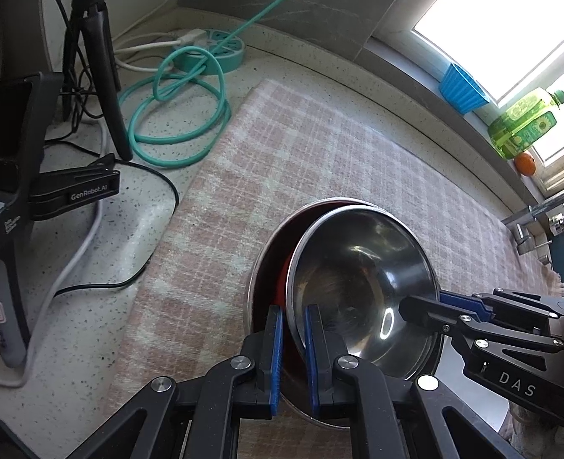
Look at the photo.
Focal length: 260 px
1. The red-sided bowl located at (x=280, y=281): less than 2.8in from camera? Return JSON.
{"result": false}
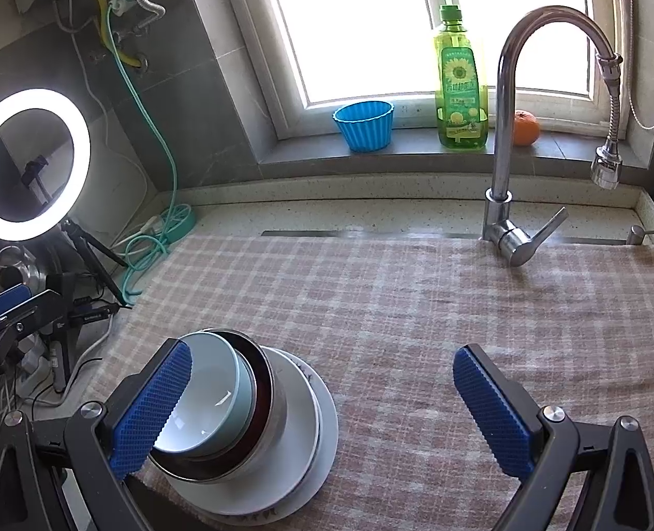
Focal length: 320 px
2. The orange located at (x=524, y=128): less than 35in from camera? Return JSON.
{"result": true}
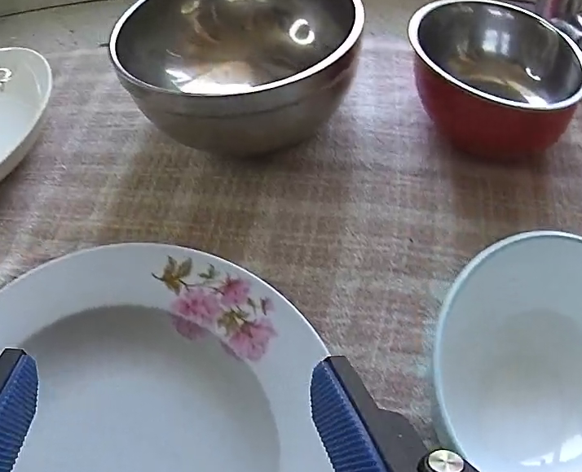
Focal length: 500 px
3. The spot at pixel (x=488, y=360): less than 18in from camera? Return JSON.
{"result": true}
